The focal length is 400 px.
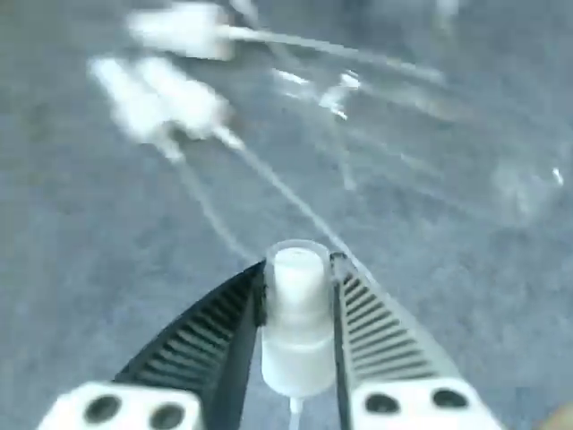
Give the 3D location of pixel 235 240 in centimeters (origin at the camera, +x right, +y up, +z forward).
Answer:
(-2.8, -1.5, 22.2)

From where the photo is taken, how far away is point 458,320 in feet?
0.655

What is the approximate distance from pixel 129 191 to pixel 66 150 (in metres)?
0.044

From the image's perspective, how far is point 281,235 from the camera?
0.213 meters

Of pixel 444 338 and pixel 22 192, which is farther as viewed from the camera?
pixel 22 192

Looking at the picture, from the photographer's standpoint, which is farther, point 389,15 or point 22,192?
point 22,192

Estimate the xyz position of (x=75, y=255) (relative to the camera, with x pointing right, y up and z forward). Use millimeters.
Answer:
(-134, -26, 258)

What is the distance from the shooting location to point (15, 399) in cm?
32.0

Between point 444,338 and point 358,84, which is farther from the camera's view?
point 444,338

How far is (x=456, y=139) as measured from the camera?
176 mm

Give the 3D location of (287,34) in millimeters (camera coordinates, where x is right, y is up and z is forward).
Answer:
(1, 80, 181)

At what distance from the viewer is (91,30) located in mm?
207

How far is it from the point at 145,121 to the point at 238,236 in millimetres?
75

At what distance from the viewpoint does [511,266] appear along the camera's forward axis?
0.186 meters

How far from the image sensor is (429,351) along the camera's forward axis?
0.291 ft

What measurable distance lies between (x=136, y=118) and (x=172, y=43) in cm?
3.9

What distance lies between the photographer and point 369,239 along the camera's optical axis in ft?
0.658

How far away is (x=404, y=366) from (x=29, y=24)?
0.811 feet

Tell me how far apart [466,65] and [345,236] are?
0.303ft

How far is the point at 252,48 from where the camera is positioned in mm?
188

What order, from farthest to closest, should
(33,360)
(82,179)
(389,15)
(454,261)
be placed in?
(33,360) → (82,179) → (454,261) → (389,15)

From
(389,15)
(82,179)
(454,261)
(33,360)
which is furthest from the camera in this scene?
(33,360)

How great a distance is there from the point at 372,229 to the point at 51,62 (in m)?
0.193
